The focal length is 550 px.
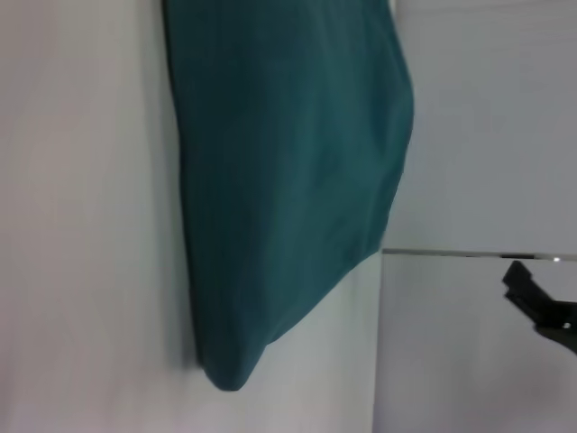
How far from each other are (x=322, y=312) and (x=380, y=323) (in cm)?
30.7

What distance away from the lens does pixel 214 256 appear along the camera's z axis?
244mm

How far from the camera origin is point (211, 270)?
0.803ft

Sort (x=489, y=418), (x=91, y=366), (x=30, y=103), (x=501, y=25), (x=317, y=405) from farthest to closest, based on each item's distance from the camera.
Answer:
(x=501, y=25) → (x=489, y=418) → (x=317, y=405) → (x=91, y=366) → (x=30, y=103)

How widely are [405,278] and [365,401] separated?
17.9 centimetres

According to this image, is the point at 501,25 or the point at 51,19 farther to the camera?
the point at 501,25

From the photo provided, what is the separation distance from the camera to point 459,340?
27.89 inches

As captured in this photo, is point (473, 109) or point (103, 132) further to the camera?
point (473, 109)

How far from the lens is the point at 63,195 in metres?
0.173

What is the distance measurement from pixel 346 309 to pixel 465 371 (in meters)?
0.236

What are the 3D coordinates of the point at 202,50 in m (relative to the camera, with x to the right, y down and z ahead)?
(-0.034, -0.072, 0.232)

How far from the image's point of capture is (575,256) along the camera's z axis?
2.237 ft

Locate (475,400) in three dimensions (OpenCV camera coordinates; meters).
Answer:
(0.238, 0.223, 0.684)

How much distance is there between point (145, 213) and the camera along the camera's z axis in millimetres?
215

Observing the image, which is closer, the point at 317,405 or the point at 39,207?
the point at 39,207

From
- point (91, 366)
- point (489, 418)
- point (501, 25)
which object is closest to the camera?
point (91, 366)

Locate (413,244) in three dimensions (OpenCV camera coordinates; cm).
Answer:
(18.1, 3.3, 76.1)

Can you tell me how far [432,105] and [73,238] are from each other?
27.83 inches

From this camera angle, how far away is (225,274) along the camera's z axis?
24.5 centimetres

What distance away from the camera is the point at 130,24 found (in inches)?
8.07

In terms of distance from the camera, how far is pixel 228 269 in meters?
0.244

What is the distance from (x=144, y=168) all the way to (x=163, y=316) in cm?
6.2

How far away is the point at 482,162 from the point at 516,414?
324mm
